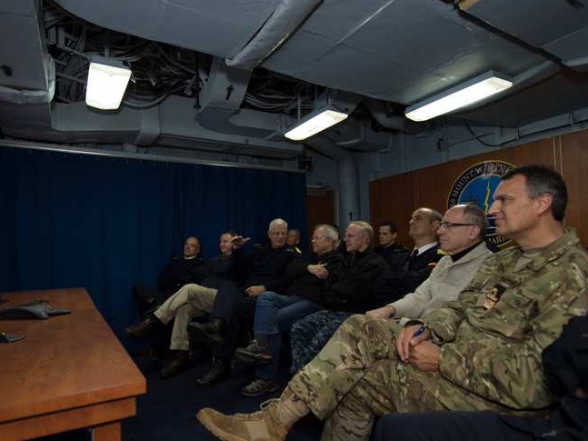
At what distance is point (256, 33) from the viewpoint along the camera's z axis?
7.32 ft

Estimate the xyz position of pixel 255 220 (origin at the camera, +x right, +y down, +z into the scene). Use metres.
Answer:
(-0.53, 0.01, 4.89)

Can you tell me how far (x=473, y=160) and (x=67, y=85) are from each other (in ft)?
14.1

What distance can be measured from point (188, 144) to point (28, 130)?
1.63 m

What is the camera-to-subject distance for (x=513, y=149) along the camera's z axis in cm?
386

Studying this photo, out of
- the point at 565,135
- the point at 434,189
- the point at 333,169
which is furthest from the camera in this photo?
the point at 333,169

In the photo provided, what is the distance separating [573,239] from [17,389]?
1.71 metres

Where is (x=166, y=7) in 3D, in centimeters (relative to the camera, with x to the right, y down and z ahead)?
(-69, -113, 197)

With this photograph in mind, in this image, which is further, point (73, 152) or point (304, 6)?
point (73, 152)

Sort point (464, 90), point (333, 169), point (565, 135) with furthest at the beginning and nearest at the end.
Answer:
point (333, 169)
point (565, 135)
point (464, 90)

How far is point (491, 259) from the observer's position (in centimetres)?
158

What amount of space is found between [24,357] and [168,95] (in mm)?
3638

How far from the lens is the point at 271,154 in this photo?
4984mm

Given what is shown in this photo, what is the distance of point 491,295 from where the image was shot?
141 centimetres

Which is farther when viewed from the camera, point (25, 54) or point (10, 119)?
point (10, 119)

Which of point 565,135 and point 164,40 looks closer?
point 164,40

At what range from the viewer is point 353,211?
5.39 metres

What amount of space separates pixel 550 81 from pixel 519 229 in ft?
7.63

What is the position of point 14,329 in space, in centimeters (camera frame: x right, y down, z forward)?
(-102, 40, 126)

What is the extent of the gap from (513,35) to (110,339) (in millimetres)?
2694

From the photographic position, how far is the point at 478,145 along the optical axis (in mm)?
4331

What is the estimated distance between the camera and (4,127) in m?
3.40

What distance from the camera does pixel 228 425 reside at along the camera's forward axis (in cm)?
142
